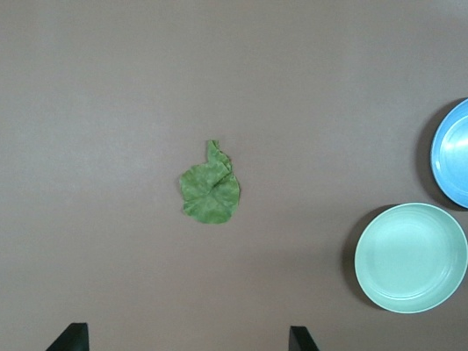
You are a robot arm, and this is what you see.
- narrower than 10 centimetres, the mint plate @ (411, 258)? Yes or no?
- no
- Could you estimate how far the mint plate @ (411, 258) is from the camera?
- I'd estimate 60.8 centimetres.
